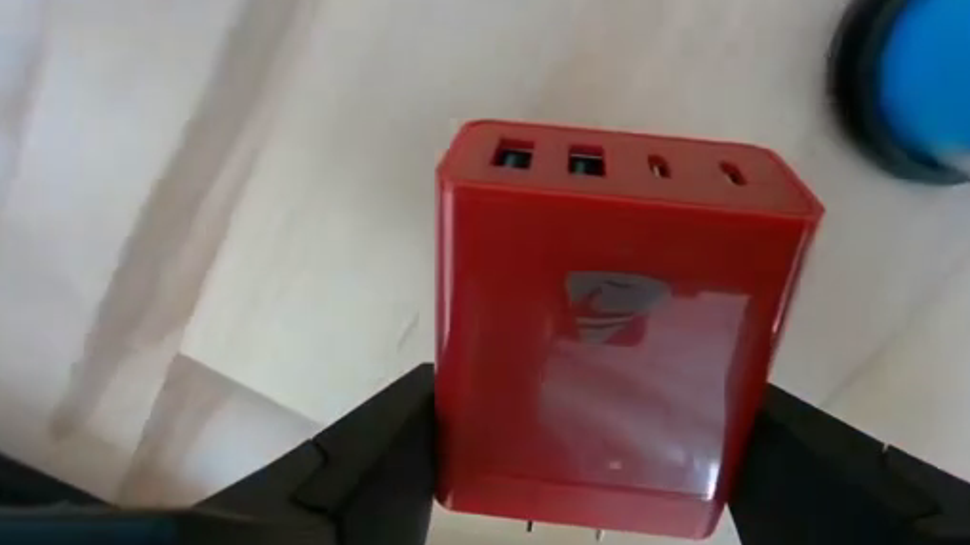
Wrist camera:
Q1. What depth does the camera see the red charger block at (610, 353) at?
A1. Estimated at 79 mm.

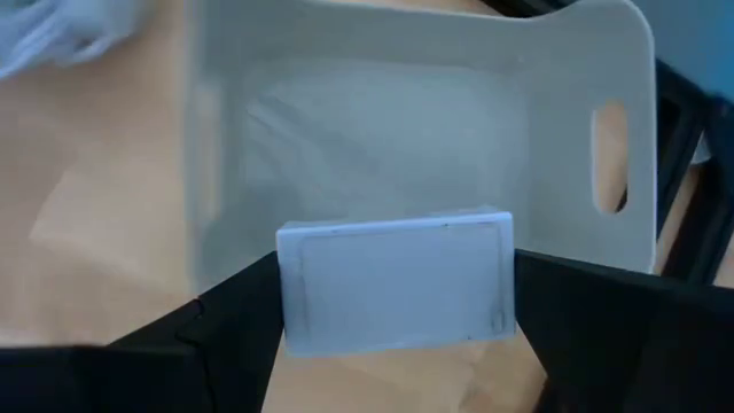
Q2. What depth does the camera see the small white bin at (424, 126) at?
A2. Estimated at 227 mm.

